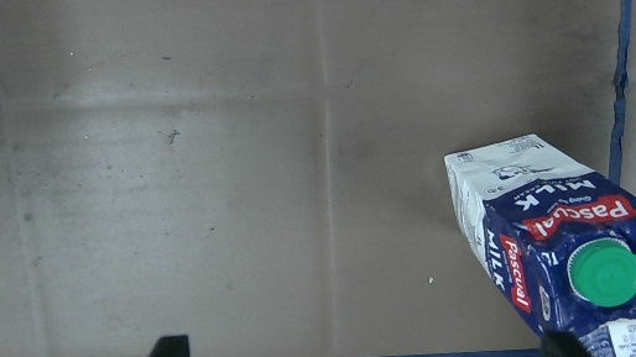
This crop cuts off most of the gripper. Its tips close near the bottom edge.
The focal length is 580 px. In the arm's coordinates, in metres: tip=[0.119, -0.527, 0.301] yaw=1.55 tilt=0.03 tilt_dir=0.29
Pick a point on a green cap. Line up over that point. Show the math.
Green cap: pixel (606, 274)
Where the gripper would land: (331, 156)
Offset right in the picture ~ 0.128 m
Offset up in the picture ~ -0.026 m
Picture right, in the arm's axes = (cos(yaw), sin(yaw)) = (cos(1.55), sin(1.55)) = (0.021, 1.000)
Picture up, in the arm's axes = (-sin(yaw), cos(yaw)) = (-1.000, 0.021)
Move = offset right * picture right + offset up * picture up = 0.128 * (0.021, 1.000) + (-0.026) * (-1.000, 0.021) = (0.029, 0.127) m
Goal = tip + move = (0.119, -0.527) + (0.029, 0.127) = (0.148, -0.400) m
Length of the move = sqrt(0.029**2 + 0.127**2) = 0.130 m
Lined up already (within 0.02 m)? 0.130 >= 0.02, so no
